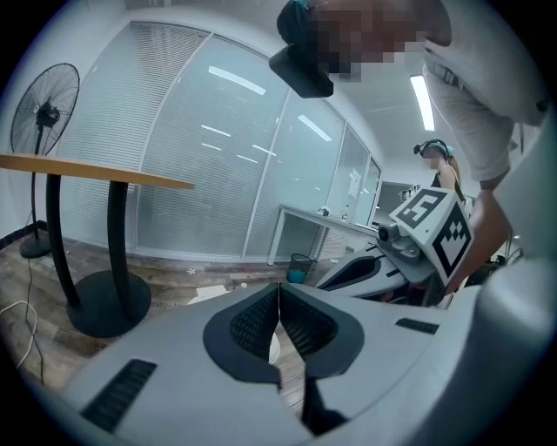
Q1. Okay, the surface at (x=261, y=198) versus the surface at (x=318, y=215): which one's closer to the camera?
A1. surface at (x=318, y=215)

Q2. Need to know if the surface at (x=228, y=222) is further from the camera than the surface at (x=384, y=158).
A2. No.

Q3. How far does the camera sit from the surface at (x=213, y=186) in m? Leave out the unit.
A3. 1.09

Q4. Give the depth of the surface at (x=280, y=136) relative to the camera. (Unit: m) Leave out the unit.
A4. 1.26

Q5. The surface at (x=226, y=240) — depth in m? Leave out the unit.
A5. 1.29

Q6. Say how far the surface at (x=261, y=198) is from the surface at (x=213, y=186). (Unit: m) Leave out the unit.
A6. 0.49

